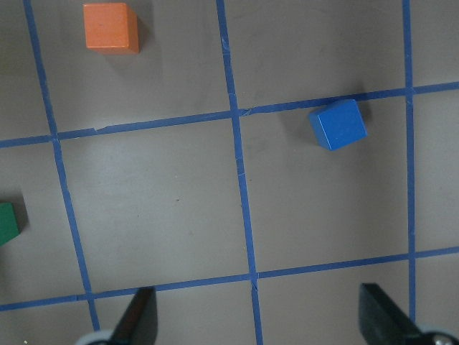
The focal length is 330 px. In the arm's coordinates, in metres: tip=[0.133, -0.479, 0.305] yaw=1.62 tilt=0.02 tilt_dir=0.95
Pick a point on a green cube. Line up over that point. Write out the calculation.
Green cube: pixel (8, 226)
Spot straight below the gripper: (236, 186)
Gap right in the picture ~ -0.312 m
Gap up in the picture ~ -0.044 m
Picture right, in the arm's axes = (cos(yaw), sin(yaw)) = (cos(1.62), sin(1.62)) = (-0.049, 0.999)
Picture up, in the arm's axes = (-sin(yaw), cos(yaw)) = (-0.999, -0.049)
Move = gap right * picture right + gap up * picture up = -0.312 * (-0.049, 0.999) + (-0.044) * (-0.999, -0.049) = (0.059, -0.310) m
Goal = tip + move = (0.133, -0.479) + (0.059, -0.310) = (0.192, -0.789) m
Length of the move = sqrt(0.059**2 + (-0.310)**2) = 0.316 m
Lined up before moving (within 0.02 m)? 0.316 >= 0.02, so no
